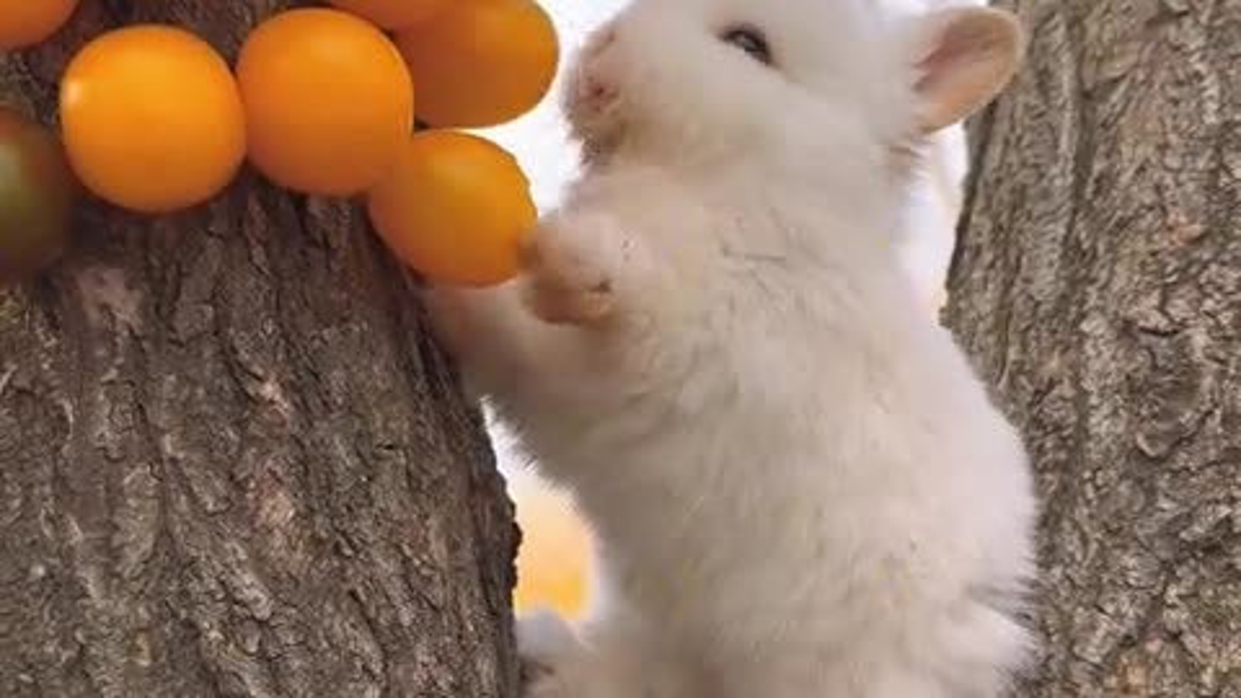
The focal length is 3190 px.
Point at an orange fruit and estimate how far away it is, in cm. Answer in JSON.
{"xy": [151, 120], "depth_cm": 45.1}
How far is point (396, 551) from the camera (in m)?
0.498
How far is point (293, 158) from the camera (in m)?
0.470
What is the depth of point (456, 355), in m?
0.540
